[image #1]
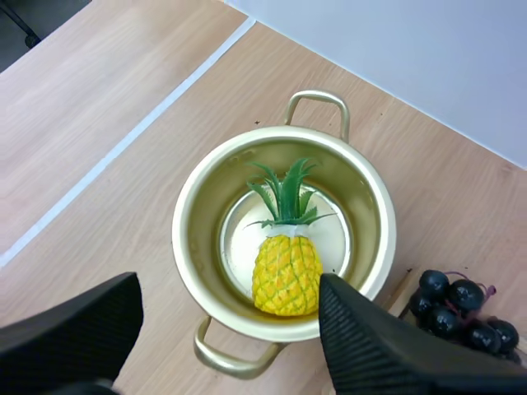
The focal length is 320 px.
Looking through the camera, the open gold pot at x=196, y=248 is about 25cm away.
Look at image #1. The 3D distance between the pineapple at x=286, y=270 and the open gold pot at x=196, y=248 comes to 7cm.
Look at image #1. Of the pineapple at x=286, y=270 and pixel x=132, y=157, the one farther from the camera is pixel x=132, y=157.
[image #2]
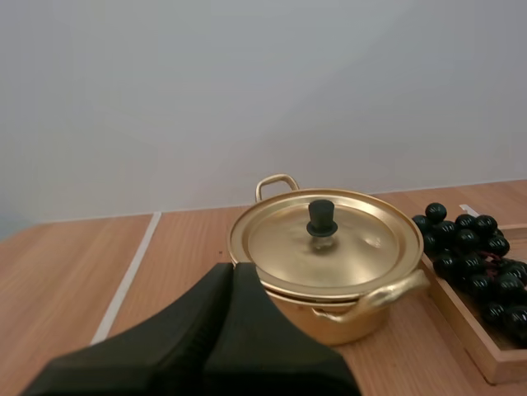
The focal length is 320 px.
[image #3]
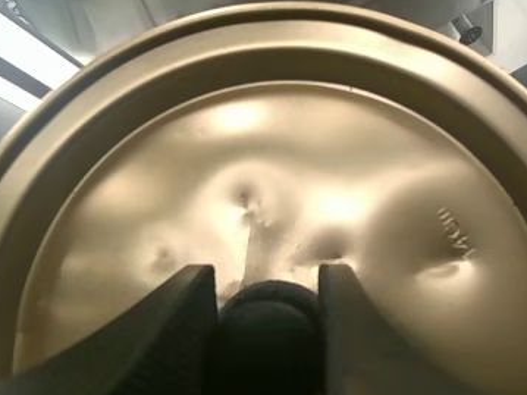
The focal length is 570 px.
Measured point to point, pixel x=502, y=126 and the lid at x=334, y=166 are 4cm apart.
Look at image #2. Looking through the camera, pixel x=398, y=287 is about 20cm away.
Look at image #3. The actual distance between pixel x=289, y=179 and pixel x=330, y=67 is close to 3cm.
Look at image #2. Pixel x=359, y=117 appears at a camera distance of 45cm.
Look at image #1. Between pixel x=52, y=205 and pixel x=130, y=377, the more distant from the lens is pixel x=52, y=205.
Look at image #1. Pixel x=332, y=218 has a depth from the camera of 29cm.
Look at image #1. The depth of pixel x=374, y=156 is 33cm.
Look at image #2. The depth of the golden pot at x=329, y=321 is 23cm.
